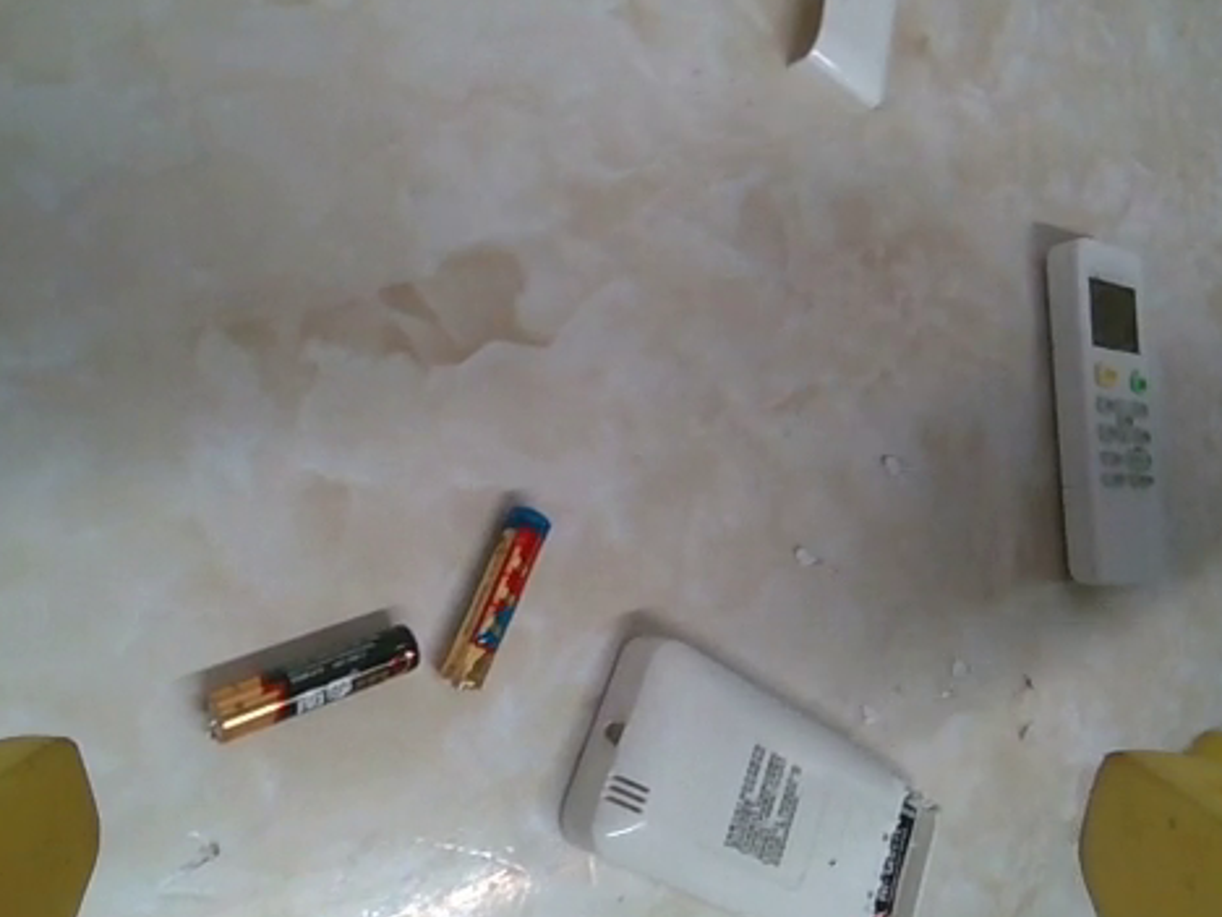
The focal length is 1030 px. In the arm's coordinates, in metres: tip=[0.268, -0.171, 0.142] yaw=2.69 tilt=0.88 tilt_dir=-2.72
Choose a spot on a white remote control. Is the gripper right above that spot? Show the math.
White remote control: pixel (1111, 445)
Spot straight below the gripper: (172, 694)
Gap right in the picture ≈ 0.327 m
Gap up in the picture ≈ 0.076 m
Picture right, in the arm's axes = (cos(yaw), sin(yaw)) = (cos(2.69), sin(2.69)) = (-0.900, 0.436)
Picture up, in the arm's axes = (-sin(yaw), cos(yaw)) = (-0.436, -0.900)
Move = gap right × picture right + gap up × picture up = 0.327 × (-0.900, 0.436) + 0.076 × (-0.436, -0.900) = (-0.327, 0.074) m
Goal = tip + move = (0.268, -0.171) + (-0.327, 0.074) = (-0.059, -0.097) m
Length of the move = √((-0.327)² + 0.074²) = 0.335 m
Lined up (within 0.02 m)? 0.335 ≥ 0.02, so no
